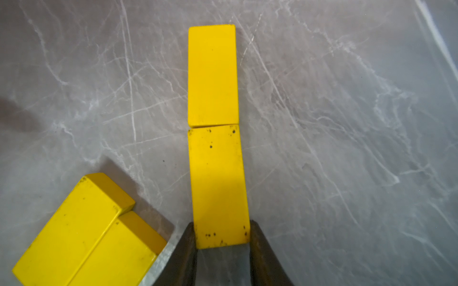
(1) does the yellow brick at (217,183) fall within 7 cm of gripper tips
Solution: yes
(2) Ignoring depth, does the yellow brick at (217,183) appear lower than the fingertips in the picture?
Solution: no
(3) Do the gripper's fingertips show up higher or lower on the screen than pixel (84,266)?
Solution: higher
